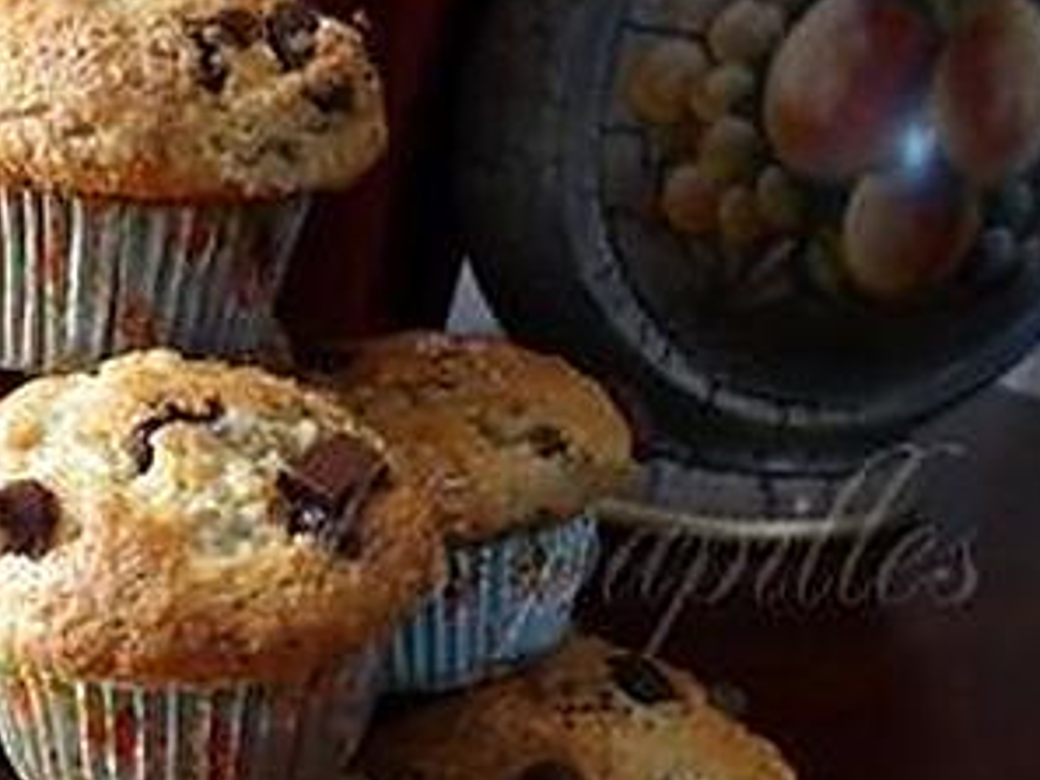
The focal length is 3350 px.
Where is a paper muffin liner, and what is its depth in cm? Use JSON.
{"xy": [180, 739], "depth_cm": 46.1}
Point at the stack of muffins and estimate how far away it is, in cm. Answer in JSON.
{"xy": [138, 655], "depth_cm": 44.8}
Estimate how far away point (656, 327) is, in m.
0.618
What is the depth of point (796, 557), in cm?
67.0
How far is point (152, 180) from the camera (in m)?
0.478
